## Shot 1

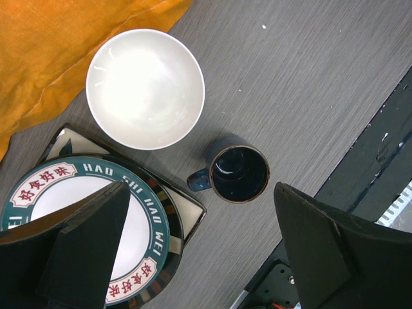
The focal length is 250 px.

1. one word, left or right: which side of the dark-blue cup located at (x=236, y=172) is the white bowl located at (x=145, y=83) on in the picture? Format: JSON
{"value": "left"}
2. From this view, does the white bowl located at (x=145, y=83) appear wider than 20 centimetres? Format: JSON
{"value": false}
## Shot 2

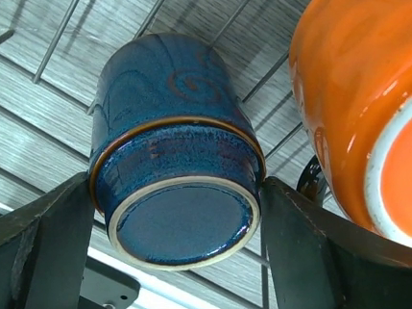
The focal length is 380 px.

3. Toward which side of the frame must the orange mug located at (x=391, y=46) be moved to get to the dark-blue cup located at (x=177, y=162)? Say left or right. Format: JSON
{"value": "left"}
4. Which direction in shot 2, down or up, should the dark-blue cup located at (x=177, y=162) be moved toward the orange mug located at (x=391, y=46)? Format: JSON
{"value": "up"}
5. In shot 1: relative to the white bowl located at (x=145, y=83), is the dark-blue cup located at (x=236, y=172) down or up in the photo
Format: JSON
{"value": "down"}
